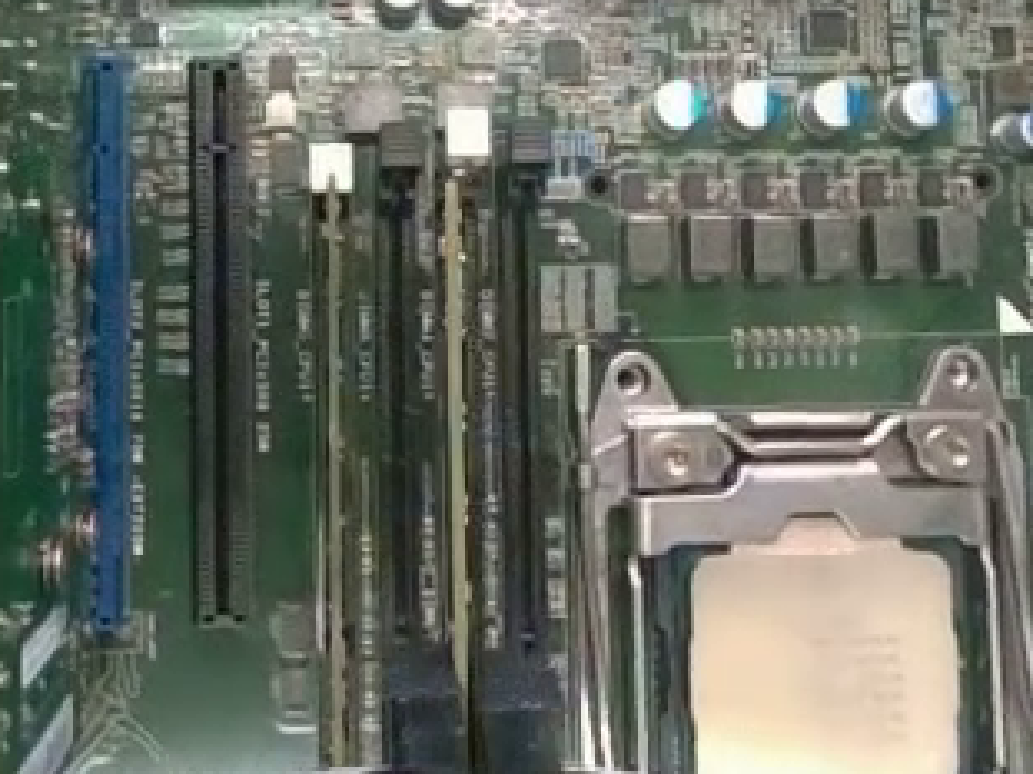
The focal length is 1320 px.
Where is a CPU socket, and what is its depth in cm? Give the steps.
Position in the image: (832, 629)
Opposite edges: (576, 611), (1028, 611)
Span in pixels = 1028 − 576 = 452 px
Actual span ≈ 7.5 cm
Distance = focal length × actual span / span in pixels = 1320 × 7.5 / 452 = 21.9 cm
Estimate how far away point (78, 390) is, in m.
0.188
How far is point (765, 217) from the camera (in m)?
0.217
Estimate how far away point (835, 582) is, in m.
0.210
